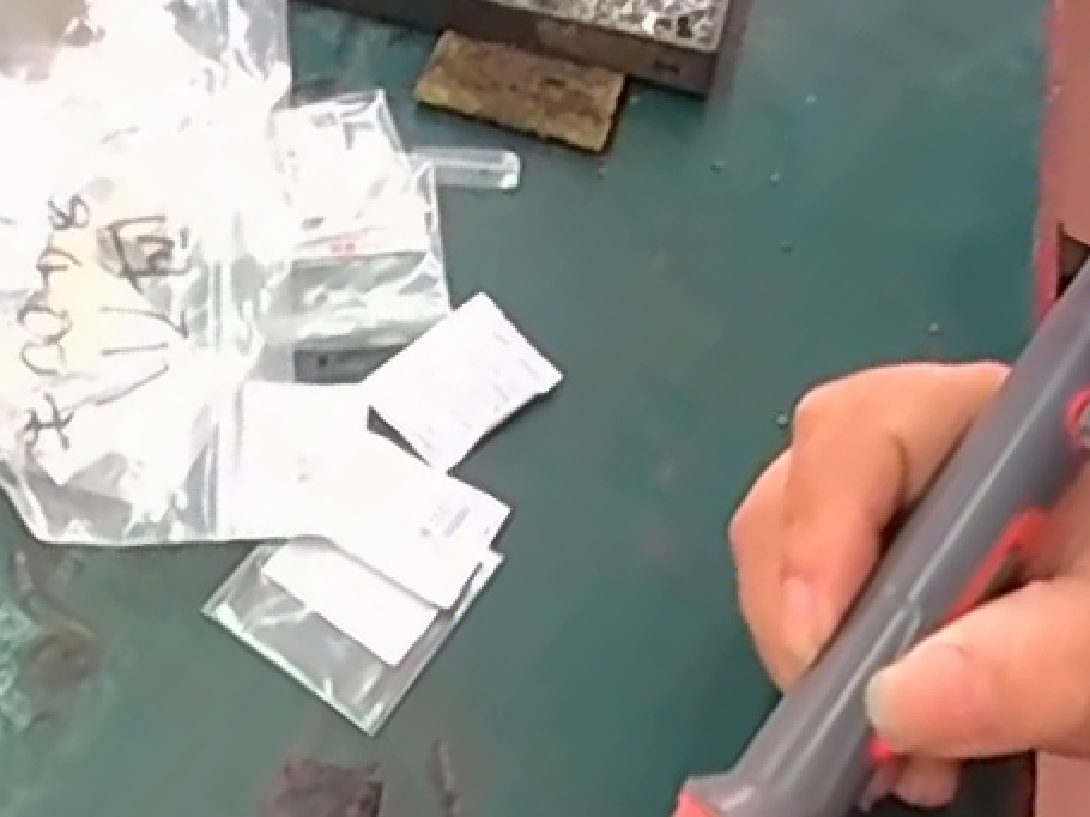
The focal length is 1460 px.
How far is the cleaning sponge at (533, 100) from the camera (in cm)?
42.6
